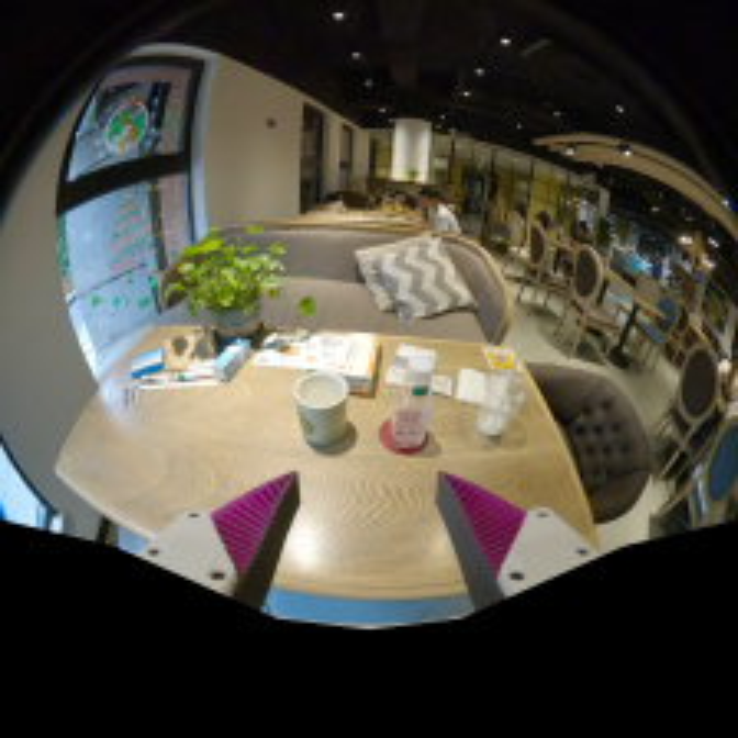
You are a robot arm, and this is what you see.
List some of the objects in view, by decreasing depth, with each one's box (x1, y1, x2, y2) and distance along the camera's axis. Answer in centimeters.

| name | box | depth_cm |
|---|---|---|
| wooden dining chair | [504, 211, 527, 277] | 318.8 |
| wooden dining chair | [517, 224, 570, 313] | 245.5 |
| wooden dining chair | [554, 244, 619, 362] | 173.6 |
| gray sofa | [221, 224, 514, 343] | 153.0 |
| gray chevron pillow | [372, 241, 478, 320] | 130.1 |
| blue and white box | [214, 339, 250, 382] | 57.5 |
| blue and white box | [132, 349, 165, 379] | 57.2 |
| green potted plant | [165, 227, 316, 339] | 56.3 |
| white ceramic mug | [293, 369, 349, 445] | 49.7 |
| clear glass cup | [478, 369, 527, 438] | 45.4 |
| clear plastic bottle | [392, 356, 435, 448] | 43.0 |

